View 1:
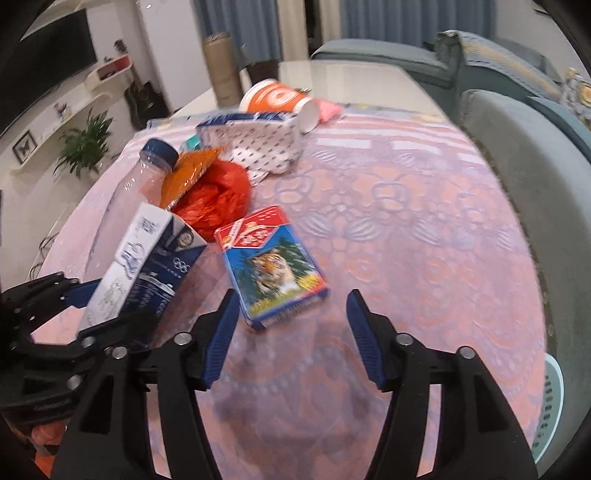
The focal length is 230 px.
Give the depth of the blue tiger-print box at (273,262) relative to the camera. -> 6.3 inches
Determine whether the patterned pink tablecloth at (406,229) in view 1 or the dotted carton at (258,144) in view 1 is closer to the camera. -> the patterned pink tablecloth
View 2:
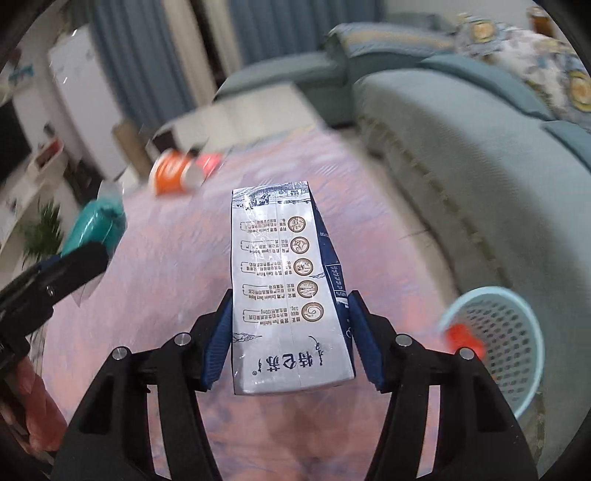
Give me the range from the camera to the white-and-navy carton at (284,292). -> 4.2 inches
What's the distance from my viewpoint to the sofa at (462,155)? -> 15.9 inches
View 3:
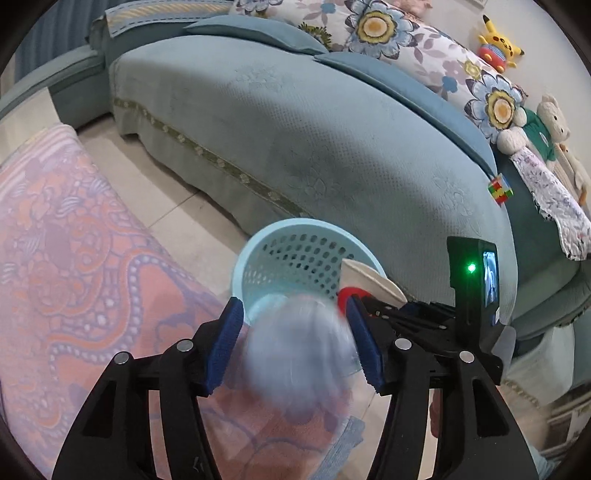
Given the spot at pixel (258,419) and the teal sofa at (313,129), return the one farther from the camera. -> the teal sofa at (313,129)
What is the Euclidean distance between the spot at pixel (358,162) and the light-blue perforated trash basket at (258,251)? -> 8.8 inches
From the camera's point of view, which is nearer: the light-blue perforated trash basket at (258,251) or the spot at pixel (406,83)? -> the light-blue perforated trash basket at (258,251)
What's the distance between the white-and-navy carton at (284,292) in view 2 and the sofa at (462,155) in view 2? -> 21.5 inches
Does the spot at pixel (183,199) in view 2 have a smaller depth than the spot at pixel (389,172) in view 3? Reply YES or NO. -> NO
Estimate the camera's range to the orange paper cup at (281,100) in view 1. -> 11.0 inches
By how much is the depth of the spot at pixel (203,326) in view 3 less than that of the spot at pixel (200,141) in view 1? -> 7.0 inches
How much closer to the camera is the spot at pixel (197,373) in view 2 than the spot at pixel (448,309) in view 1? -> 3.0 inches
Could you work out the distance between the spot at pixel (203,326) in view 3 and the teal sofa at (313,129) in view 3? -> 14.0 inches
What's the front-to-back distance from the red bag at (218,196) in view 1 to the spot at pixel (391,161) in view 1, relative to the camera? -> 2.1 inches
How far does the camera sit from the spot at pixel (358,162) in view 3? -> 13.7 inches
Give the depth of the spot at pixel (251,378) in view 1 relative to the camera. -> 5.0 inches
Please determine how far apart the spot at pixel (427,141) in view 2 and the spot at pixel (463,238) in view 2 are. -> 11.5 inches
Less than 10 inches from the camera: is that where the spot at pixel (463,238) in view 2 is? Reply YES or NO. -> NO
